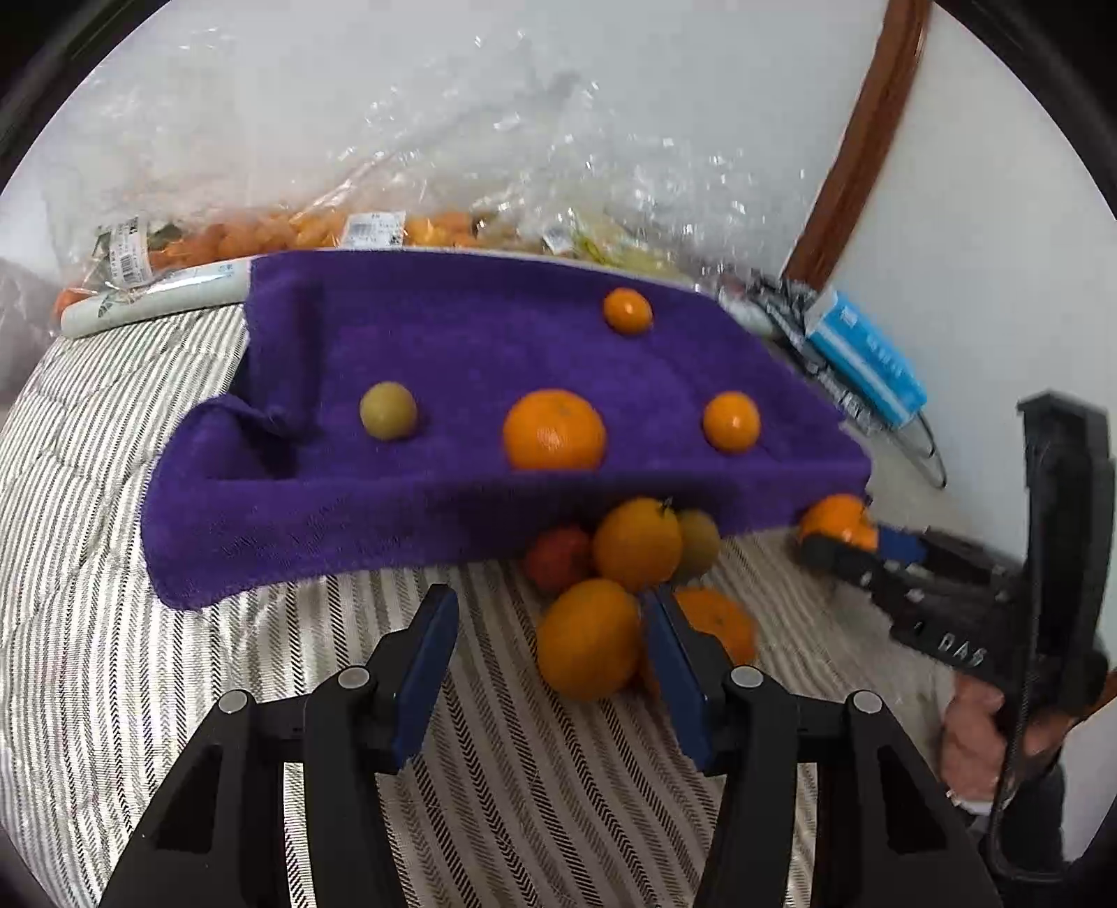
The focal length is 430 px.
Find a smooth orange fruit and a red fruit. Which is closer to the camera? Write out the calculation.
Smooth orange fruit: pixel (552, 430), depth ≈ 16.2 cm
Red fruit: pixel (560, 559), depth ≈ 13.9 cm
Depths: 13.9 < 16.2
Answer: red fruit
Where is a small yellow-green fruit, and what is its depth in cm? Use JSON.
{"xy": [389, 414], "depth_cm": 16.1}
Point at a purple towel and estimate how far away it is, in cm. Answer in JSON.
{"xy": [269, 483], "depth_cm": 10.6}
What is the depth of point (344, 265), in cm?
22.3
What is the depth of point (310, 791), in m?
0.04
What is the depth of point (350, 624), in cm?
12.4
